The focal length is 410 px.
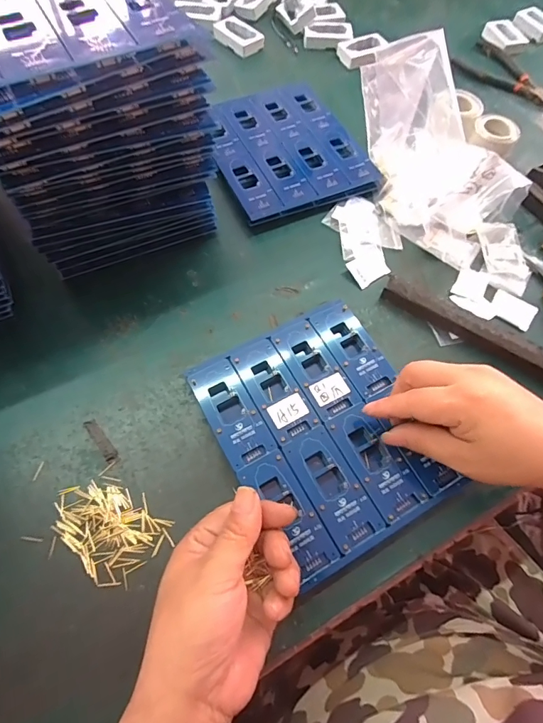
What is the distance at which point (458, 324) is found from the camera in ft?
1.25

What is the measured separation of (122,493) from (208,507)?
68 millimetres

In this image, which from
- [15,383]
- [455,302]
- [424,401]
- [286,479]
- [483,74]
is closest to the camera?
[424,401]

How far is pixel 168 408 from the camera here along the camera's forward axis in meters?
0.35

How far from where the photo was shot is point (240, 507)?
26.2 cm

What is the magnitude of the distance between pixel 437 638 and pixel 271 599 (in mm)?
172

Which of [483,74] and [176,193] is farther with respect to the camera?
[483,74]

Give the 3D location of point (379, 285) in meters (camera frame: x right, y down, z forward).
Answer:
(0.109, -0.077, 0.412)

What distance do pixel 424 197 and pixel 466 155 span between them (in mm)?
56

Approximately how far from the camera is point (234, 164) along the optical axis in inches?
17.86

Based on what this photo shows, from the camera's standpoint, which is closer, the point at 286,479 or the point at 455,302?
the point at 286,479

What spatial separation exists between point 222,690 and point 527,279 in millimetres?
441

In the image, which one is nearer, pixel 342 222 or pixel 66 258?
pixel 66 258

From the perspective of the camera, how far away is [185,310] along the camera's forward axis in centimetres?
39.3

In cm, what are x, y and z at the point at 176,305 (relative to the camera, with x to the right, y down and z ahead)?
(-9.2, -5.4, 39.6)

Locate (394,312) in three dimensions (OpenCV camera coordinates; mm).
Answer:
(121, -49, 404)

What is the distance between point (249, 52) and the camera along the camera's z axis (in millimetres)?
572

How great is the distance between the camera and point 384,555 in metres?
0.31

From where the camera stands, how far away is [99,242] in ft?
1.26

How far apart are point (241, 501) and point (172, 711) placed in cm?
10.9

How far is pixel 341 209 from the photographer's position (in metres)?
0.45

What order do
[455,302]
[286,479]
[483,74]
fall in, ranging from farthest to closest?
[483,74]
[455,302]
[286,479]

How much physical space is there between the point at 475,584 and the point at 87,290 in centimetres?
50.6
